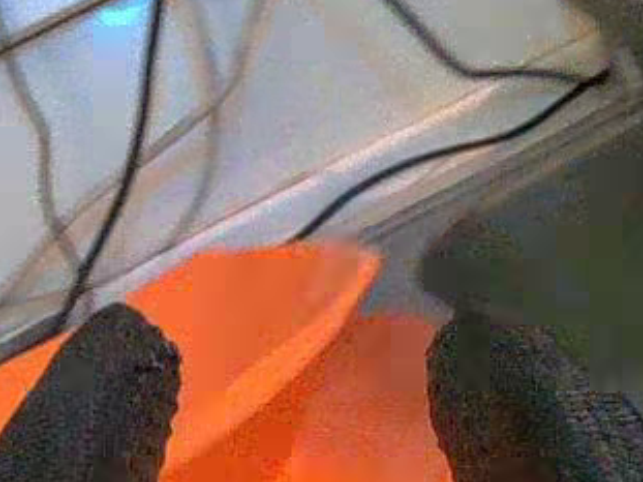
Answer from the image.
- Distance of the point at 435,197 from the lens?
[1] 300 mm
[2] 523 mm
[3] 99 mm
[4] 173 mm
- 2
- Distance of the point at 71,406 from the lens?
[1] 48 mm
[2] 18 mm
[3] 78 mm
[4] 29 mm
- 3
- Distance of the point at 106,423 from the lens?
[1] 77 mm
[2] 127 mm
- 1
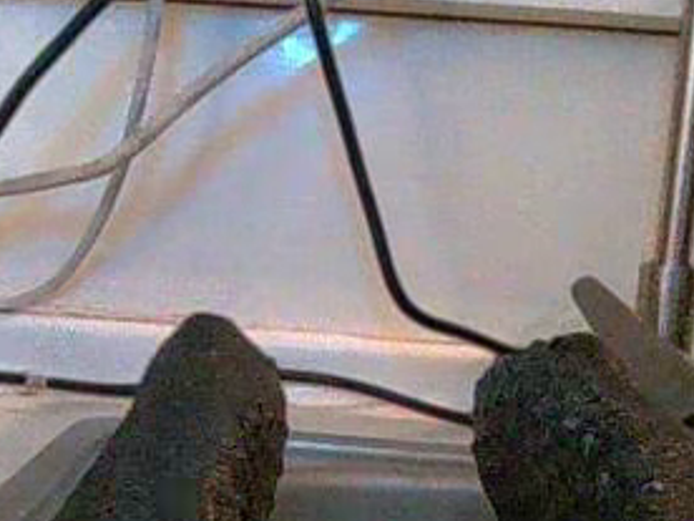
- Distance of the point at 26,441 from the lens?
[1] 412 mm
[2] 629 mm
[3] 270 mm
- 1
- Distance of the point at 114,225 from the lens?
[1] 500 mm
[2] 253 mm
- 1
- Distance of the point at 164,388 from the lens?
[1] 85 mm
[2] 167 mm
- 1
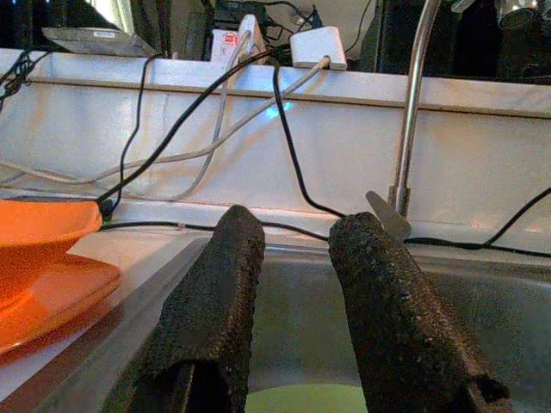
- Distance of the point at 310,369 from the lens?
[1] 1818 mm
[2] 682 mm
[3] 418 mm
[4] 1113 mm
- 3
- Distance of the point at 277,389 from the lens?
[1] 770 mm
[2] 400 mm
- 2
- Distance of the point at 202,275 from the lens?
[1] 39 mm
[2] 70 mm
- 2
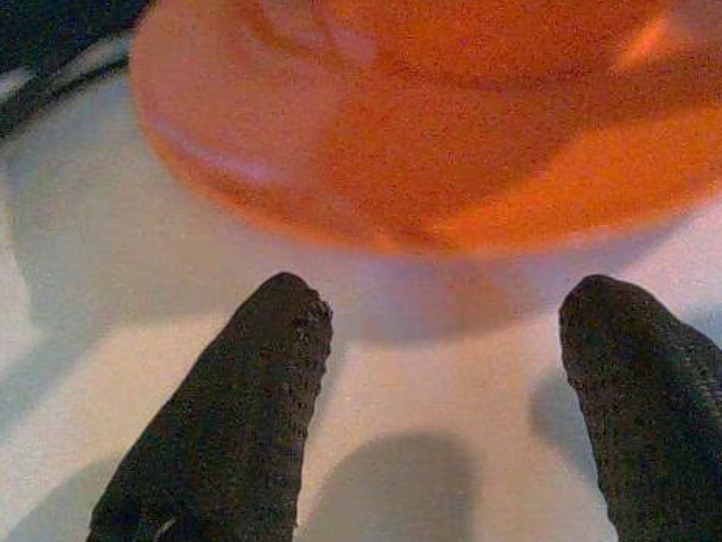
- Distance of the point at 292,390 from the lens?
[1] 83 mm
[2] 49 mm
- 1
- Distance of the point at 61,165 from the lens?
[1] 207 mm
[2] 131 mm
- 1
- Distance of the point at 711,530 from the lens?
[1] 626 mm
[2] 61 mm
[3] 132 mm
[4] 287 mm
- 2
